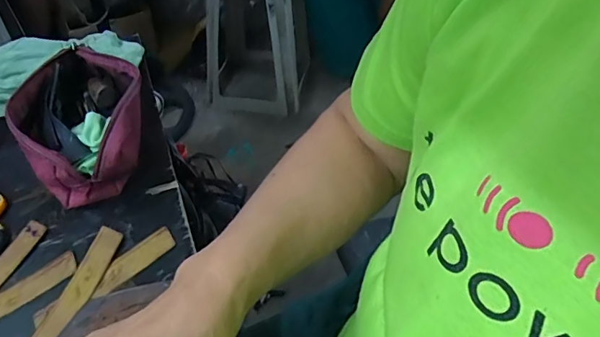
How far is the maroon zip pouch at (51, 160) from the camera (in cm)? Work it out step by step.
Endpoints: (80, 46), (79, 207)
Actual size ≈ 16.7 cm
Size in the image = √((80 - 79)² + (207 - 46)²) = 161 px
Focal length ≈ 480 px
Depth = focal length · actual size / size in the image = 480 · 16.7 / 161 = 49.8 cm
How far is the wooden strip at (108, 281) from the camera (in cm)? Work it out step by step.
Endpoints: (37, 327), (172, 235)
Actual size ≈ 13.0 cm
Size in the image = √((172 - 37)² + (327 - 235)²) = 163 px
Depth = focal length · actual size / size in the image = 480 · 13.0 / 163 = 38.3 cm
